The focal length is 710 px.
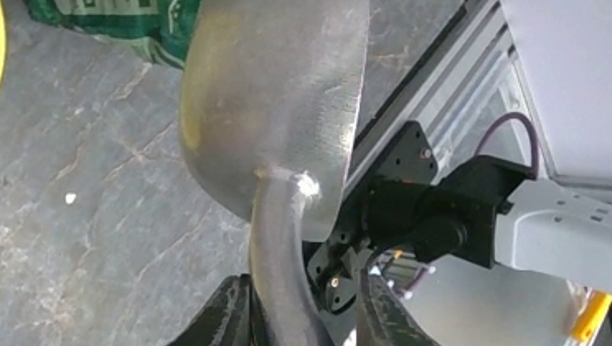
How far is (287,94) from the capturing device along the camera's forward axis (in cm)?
15.6

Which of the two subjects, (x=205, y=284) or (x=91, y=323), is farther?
(x=205, y=284)

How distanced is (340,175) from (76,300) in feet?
1.144

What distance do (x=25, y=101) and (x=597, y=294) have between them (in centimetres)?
89.1

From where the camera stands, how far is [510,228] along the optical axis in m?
0.540

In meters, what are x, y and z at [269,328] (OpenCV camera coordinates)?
(-0.006, 0.027, 0.124)

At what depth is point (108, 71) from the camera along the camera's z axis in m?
0.467

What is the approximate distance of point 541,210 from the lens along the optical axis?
1.760 ft

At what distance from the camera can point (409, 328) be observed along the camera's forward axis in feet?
0.356

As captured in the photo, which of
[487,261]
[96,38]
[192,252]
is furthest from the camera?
[487,261]

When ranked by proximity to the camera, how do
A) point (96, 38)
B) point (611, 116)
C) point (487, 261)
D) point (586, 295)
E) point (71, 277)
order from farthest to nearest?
1. point (586, 295)
2. point (611, 116)
3. point (487, 261)
4. point (71, 277)
5. point (96, 38)

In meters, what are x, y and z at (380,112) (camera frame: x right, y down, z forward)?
(0.072, -0.057, 0.689)

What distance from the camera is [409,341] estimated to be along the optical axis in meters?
0.102

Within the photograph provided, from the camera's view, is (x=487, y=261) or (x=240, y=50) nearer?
(x=240, y=50)

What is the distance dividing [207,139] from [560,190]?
0.451 metres

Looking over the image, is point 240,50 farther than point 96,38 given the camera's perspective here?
No

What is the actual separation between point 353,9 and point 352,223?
0.487 metres

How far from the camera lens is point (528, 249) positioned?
53.9 centimetres

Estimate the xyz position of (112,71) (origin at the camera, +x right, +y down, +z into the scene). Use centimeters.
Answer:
(-12.6, -6.6, 47.0)

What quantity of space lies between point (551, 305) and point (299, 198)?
0.906 m

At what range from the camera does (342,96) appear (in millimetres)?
159

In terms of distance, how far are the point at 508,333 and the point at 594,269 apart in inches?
15.81

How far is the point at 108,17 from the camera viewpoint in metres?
0.397
